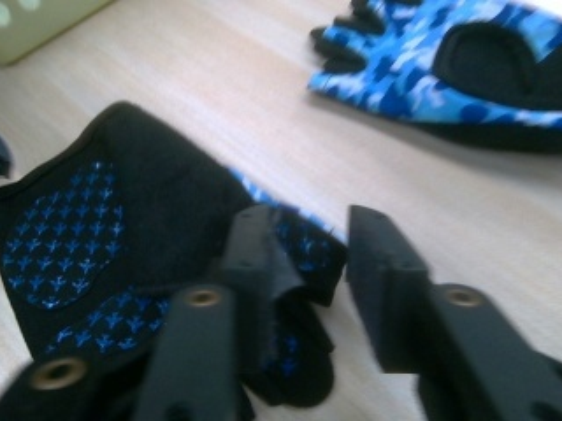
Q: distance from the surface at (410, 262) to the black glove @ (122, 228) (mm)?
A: My estimate is 96mm.
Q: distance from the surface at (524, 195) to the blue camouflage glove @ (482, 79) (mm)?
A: My estimate is 49mm.
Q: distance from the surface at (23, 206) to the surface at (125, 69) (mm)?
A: My estimate is 82mm.
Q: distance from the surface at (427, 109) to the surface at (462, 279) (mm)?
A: My estimate is 61mm.
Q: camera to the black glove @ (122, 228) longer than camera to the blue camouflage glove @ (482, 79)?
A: no
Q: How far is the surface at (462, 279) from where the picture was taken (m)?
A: Looks like 0.124m.
